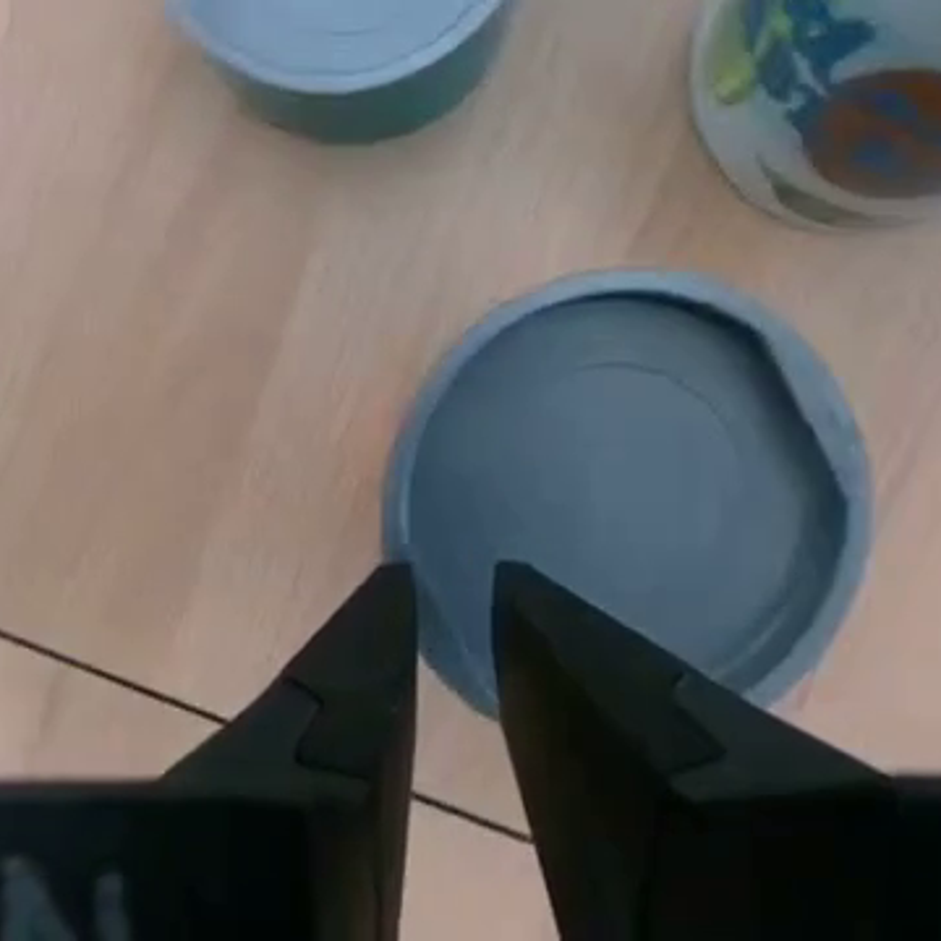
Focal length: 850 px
Determine the left-right offset of the can seen at [887, 108] from the fingertips. Roughly is fine. The left-right offset of the can seen at [887, 108] with respect to the end effector is 6 centimetres right.
whats the distance gripper tips -> the lid seen at [330, 48]
Roughly is fine. Right now, the lid seen at [330, 48] is 9 centimetres from the gripper tips.
Tell me the distance between the camera and the can seen at [887, 108]. Roughly is fine. In this image, the depth of the can seen at [887, 108] is roughly 12 centimetres.
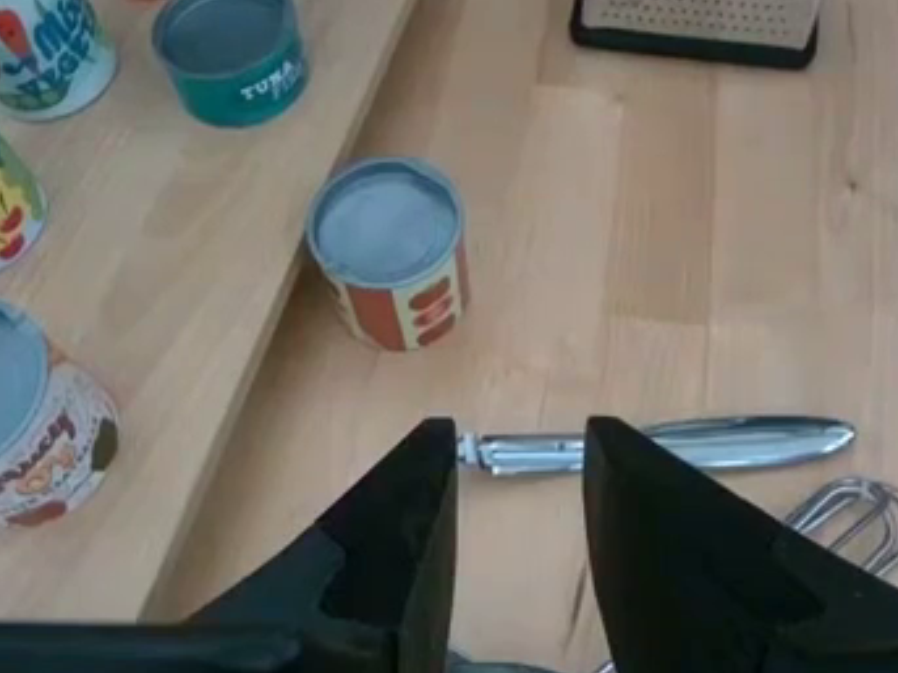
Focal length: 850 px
Determine the left-right offset of the teal tuna can seen at [223, 32] from the fingertips. Roughly is fine. The left-right offset of the teal tuna can seen at [223, 32] with respect to the end effector is 11 centimetres left.
whats the distance gripper tips -> the tomato can seen at [386, 218]
Roughly is fine. Right now, the tomato can seen at [386, 218] is 25 centimetres from the gripper tips.
Tell me the distance between the camera and the teal tuna can seen at [223, 32]. Roughly is fine. In this image, the depth of the teal tuna can seen at [223, 32] is roughly 38 centimetres.
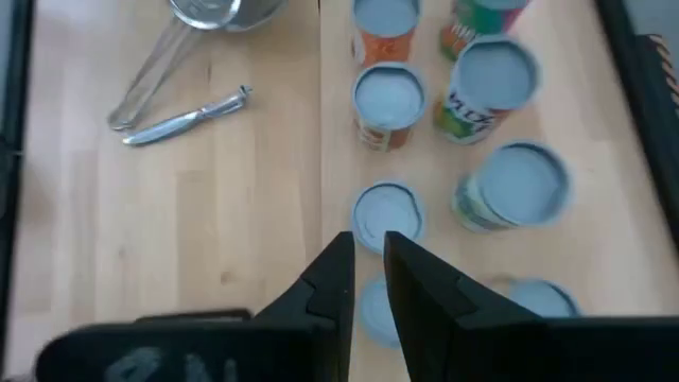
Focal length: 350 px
Determine the left-right offset of the tomato-label can seen at [385, 17] from the fingertips. Roughly is fine. The left-right offset of the tomato-label can seen at [385, 17] with respect to the end effector is 3 centimetres right.
whats the distance gripper tips -> the lid seen at [524, 179]
Roughly is fine. Right now, the lid seen at [524, 179] is 19 centimetres from the gripper tips.
Tell me the distance between the camera and the tomato-label can seen at [385, 17]. Roughly is fine. In this image, the depth of the tomato-label can seen at [385, 17] is roughly 31 centimetres.
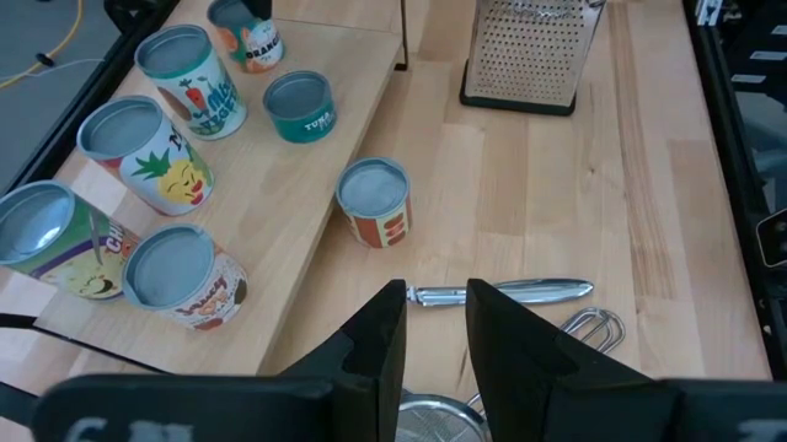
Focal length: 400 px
Determine the left-right offset of the pineapple can seen at [129, 139] from the fingertips. Roughly is fine. The left-right offset of the pineapple can seen at [129, 139] with respect to the end effector is 22 centimetres left.
whats the distance gripper tips -> the tomato can seen at [373, 186]
Roughly is fine. Right now, the tomato can seen at [373, 186] is 25 centimetres from the gripper tips.
Tell me the distance between the camera and the teal tuna can seen at [296, 100]. Roughly is fine. In this image, the depth of the teal tuna can seen at [296, 100] is roughly 38 centimetres.
